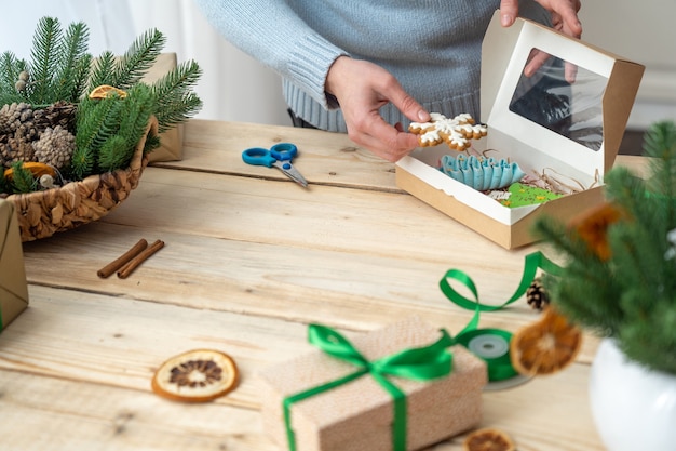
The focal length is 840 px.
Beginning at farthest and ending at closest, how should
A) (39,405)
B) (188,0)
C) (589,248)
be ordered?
(188,0)
(39,405)
(589,248)

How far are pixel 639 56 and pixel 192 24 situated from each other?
1.43m

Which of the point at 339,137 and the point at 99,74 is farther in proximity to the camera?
the point at 339,137

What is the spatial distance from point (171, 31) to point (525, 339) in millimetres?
1639

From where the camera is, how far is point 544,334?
2.08 feet

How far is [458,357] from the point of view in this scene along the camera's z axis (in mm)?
736

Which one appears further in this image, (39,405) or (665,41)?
(665,41)

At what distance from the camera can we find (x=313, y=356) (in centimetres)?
74

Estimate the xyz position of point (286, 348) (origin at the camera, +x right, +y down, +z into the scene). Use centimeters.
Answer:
(-5, 13, 87)

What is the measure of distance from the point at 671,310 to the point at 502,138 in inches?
31.7

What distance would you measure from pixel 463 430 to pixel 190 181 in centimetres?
68

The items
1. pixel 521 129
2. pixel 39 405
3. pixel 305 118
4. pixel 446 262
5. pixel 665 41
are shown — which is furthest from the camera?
pixel 665 41

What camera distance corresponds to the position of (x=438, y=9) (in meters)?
1.49

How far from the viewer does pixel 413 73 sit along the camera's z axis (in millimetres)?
1553

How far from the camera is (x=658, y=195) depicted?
2.33 feet

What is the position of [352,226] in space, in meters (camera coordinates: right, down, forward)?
(0.02, 0.00, 1.13)

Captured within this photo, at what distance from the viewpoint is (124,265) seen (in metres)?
1.04

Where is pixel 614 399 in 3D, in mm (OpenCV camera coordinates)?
(216, 136, 656)

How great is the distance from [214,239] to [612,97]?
0.55 m

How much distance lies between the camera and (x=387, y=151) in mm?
1264

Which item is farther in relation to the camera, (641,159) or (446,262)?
(641,159)

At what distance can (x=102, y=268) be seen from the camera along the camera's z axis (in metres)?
1.03

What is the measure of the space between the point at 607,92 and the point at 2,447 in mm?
812
